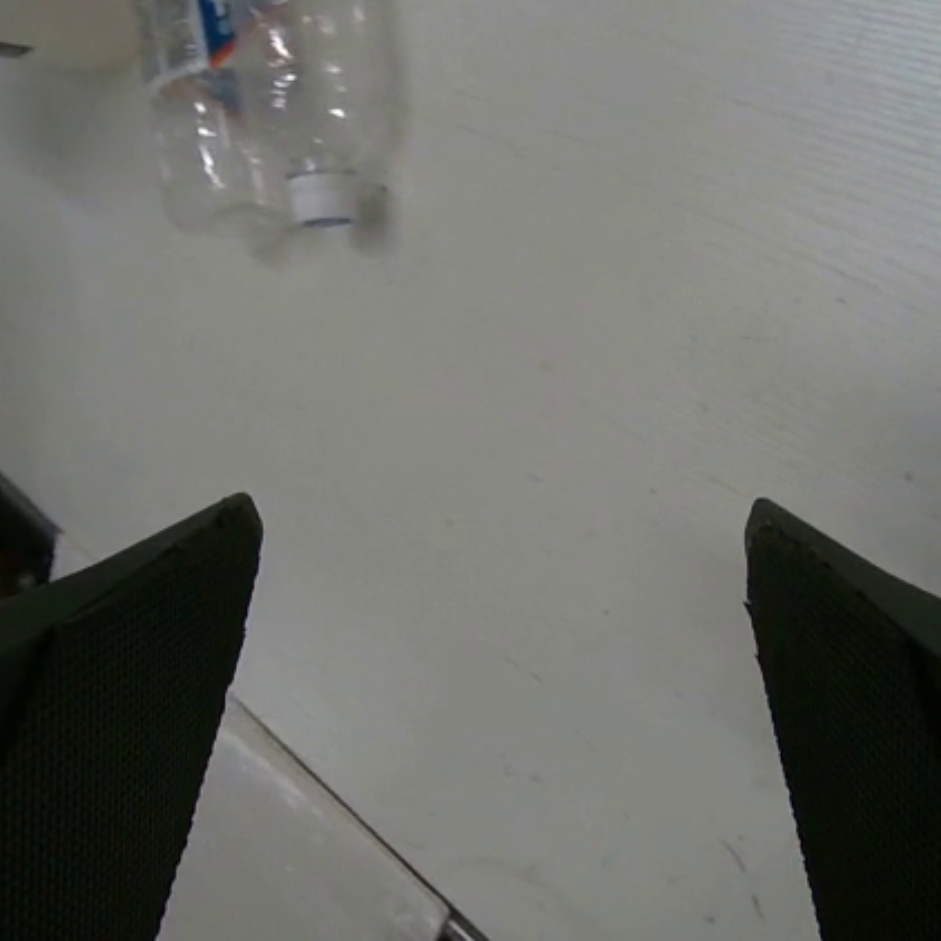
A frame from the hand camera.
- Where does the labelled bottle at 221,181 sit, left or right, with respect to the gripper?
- In this image, the labelled bottle at 221,181 sits on the gripper's left.
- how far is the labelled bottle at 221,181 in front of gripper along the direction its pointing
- The axial distance from the jaws to the labelled bottle at 221,181 is 27.8 centimetres.
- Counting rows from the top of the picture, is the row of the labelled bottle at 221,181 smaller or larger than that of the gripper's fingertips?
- The row number is smaller for the labelled bottle at 221,181.
